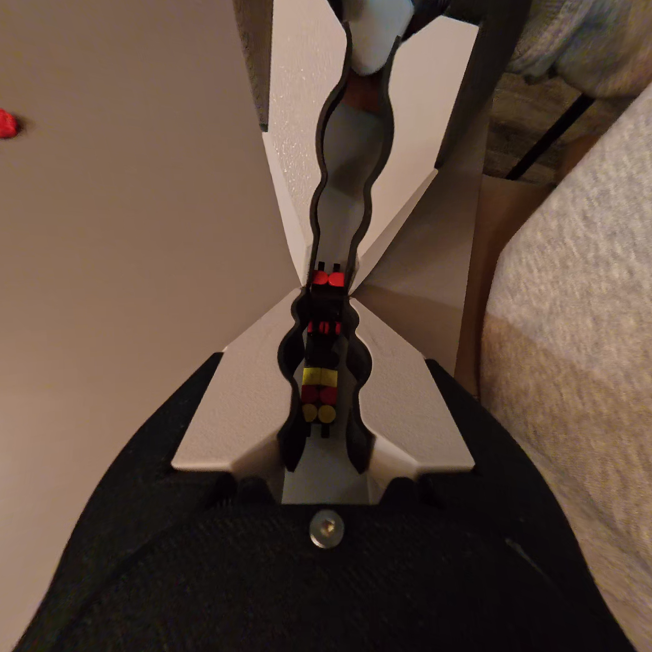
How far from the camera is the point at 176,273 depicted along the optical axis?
152 mm

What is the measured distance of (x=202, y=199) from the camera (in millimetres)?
162

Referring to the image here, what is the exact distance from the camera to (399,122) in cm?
10.5

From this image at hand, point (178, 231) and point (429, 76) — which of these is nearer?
point (429, 76)

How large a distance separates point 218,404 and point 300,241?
0.08 m

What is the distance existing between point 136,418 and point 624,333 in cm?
21.5

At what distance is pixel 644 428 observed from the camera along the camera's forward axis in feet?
0.33

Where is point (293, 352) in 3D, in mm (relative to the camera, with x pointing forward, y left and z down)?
(104, 11, 9)

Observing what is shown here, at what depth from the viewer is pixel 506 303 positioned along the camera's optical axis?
0.515 feet

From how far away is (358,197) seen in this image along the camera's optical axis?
17.1cm

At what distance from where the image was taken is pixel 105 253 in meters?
0.15

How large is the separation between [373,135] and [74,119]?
0.562ft

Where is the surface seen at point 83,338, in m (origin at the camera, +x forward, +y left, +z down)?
(0.141, 0.116, 0.006)

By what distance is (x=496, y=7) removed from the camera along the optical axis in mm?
92

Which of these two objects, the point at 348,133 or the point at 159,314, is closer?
the point at 159,314

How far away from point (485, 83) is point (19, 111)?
9.30 inches

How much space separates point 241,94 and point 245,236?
3.75 inches

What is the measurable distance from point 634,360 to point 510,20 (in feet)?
0.42

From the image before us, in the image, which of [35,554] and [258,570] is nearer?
[258,570]

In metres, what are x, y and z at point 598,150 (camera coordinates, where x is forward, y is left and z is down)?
(0.129, -0.123, -0.079)

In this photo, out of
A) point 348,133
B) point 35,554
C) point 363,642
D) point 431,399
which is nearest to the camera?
point 363,642

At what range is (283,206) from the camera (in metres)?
0.12

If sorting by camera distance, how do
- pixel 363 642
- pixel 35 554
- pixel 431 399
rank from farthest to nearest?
pixel 35 554 → pixel 431 399 → pixel 363 642
